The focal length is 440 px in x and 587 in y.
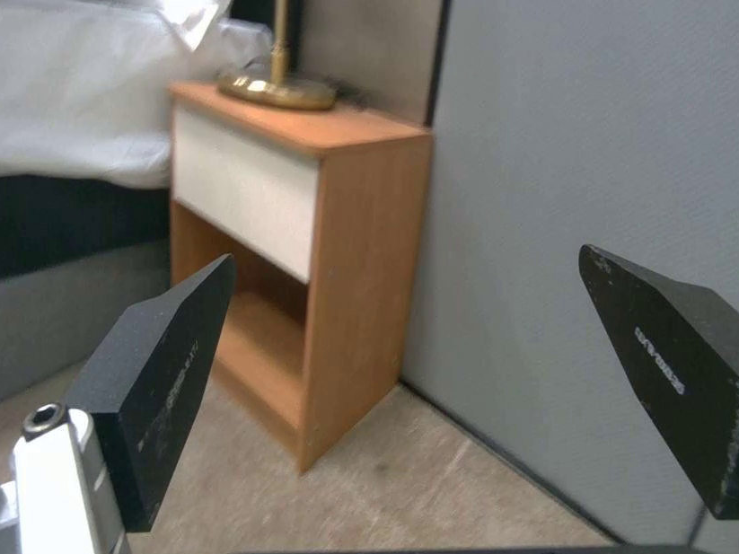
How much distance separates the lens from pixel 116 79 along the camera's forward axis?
2.458 feet

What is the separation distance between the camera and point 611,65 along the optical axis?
24.67 inches

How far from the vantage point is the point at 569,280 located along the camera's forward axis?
2.357 ft

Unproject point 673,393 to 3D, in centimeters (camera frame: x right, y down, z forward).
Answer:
(6.6, 1.9, 9.4)

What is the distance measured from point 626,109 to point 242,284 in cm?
88.2

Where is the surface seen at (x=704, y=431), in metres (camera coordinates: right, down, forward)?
(0.067, 0.023, 0.087)

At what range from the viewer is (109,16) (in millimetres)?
723

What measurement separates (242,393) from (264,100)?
0.433 m

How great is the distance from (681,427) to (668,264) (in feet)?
2.134

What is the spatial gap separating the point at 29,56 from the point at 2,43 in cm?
3.3

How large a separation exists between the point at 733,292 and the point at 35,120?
1042 millimetres

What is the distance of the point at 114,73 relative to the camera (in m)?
0.745

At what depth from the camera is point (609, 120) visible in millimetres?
642

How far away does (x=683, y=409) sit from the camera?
0.302ft

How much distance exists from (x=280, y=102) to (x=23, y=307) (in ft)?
1.830

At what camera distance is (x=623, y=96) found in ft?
2.048

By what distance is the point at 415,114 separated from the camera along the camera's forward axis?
0.839 m

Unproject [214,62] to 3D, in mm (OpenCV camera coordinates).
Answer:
(-316, -328, 878)
